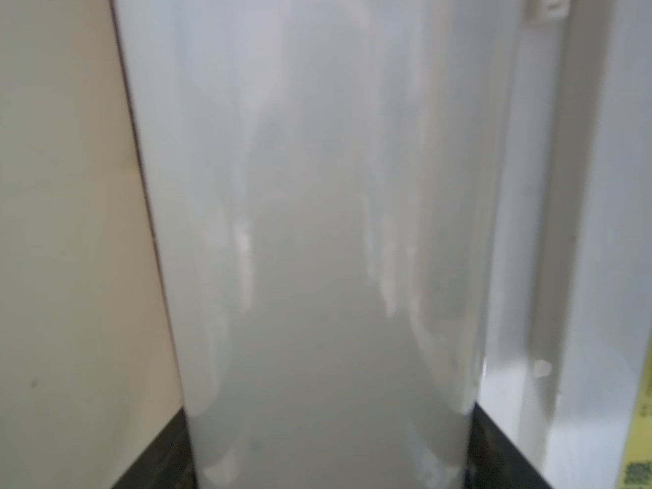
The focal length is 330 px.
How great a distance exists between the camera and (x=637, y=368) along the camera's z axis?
0.089m

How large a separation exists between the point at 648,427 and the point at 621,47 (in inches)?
3.72

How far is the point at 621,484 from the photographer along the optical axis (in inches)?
4.03

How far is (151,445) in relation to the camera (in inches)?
3.05

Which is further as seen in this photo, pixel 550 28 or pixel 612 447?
pixel 612 447

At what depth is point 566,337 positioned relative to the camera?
0.086 m

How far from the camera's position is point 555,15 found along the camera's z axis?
67mm

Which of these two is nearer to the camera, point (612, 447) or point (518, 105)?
point (518, 105)

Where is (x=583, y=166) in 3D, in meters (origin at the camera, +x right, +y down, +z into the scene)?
(0.057, -0.016, 0.073)

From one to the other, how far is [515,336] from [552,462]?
37 millimetres

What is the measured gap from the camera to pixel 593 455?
0.099 meters

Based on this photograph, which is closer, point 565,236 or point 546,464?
point 565,236

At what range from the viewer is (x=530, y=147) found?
78 mm

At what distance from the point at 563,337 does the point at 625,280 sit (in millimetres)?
19

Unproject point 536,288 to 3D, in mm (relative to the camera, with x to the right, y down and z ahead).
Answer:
(56, 11, 89)

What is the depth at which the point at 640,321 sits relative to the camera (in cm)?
8.4

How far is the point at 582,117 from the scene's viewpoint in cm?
7.0

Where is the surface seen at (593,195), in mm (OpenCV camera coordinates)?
(60, -10, 74)
